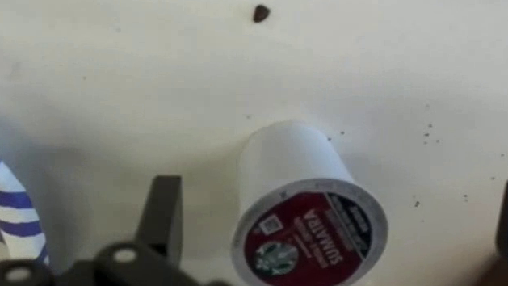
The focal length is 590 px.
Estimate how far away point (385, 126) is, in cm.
21.8
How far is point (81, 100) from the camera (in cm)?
20.3
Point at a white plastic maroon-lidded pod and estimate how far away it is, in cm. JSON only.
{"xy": [310, 237], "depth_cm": 18.3}
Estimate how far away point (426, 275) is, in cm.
26.0
